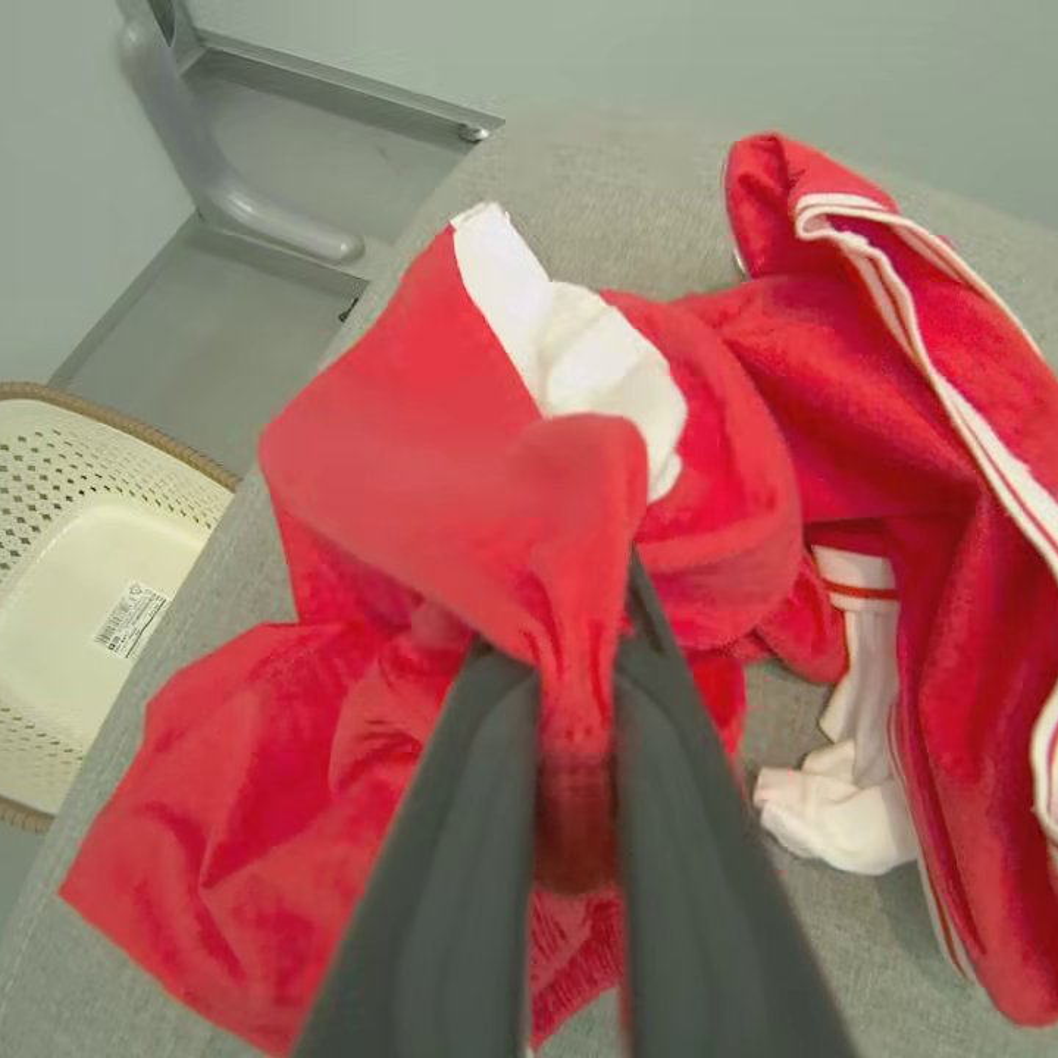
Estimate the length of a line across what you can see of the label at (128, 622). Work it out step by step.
True size: about 6.3 cm
Edge pixels: (110, 650), (152, 588)
Size in pixels = sqrt((152 - 110)^2 + (650 - 588)^2) = 75 px
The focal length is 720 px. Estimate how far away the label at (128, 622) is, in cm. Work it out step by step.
Depth = focal length * true size / size in pixels = 720 * 6.3 / 75 = 60.5 cm
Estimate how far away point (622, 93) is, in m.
0.66
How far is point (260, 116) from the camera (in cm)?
80.4
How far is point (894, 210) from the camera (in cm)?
18.8
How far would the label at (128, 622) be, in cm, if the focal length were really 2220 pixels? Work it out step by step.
Depth = focal length * true size / size in pixels = 2220 * 6.3 / 75 = 186.5 cm
